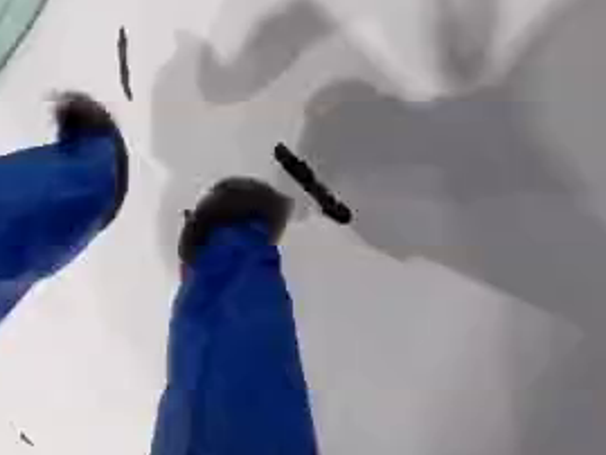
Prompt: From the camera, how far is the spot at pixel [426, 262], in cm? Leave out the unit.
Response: 16.6

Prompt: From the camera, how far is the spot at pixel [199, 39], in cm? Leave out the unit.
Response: 18.3

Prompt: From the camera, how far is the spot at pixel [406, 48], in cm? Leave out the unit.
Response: 16.0

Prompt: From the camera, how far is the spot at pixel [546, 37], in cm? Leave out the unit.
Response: 14.7

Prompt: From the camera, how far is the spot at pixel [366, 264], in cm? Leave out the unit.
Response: 17.3

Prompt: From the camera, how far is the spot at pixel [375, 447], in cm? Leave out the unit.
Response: 17.9

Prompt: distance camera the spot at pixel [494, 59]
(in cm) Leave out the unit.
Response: 15.2

